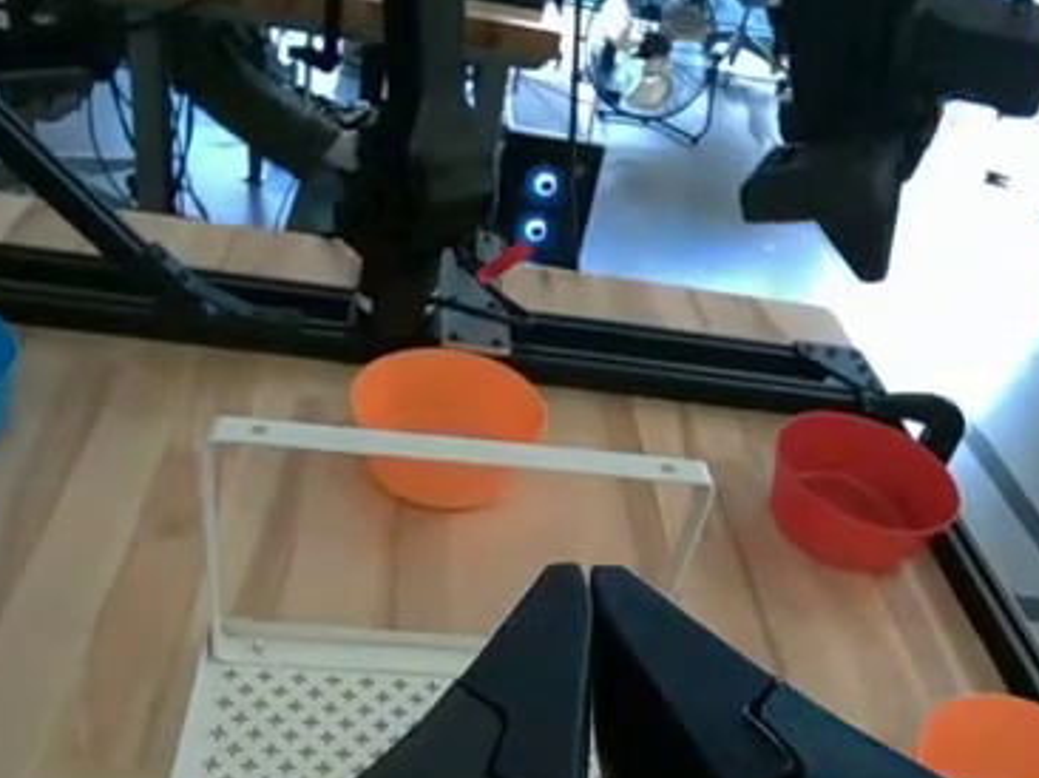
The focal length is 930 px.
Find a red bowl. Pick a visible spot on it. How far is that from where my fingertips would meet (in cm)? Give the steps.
Where the fingertips would meet: pixel (610, 617), depth ≈ 10.9 cm
Red bowl: pixel (861, 486), depth ≈ 63.5 cm
Forward = object depth - fingertip depth = 63.5 - 10.9 = 52.6 cm
Right of the fingertips ≈ 22.4 cm
Down from the fingertips ≈ 0.0 cm
Total distance = sqrt(forward^2 + right^2 + down^2) = sqrt(52.6^2 + 22.4^2 + 0.0^2) = 57.2 cm
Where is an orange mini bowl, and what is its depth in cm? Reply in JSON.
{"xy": [427, 390], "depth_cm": 59.3}
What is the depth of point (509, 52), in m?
1.466
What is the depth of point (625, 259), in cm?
287.6
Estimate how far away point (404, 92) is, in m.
0.559
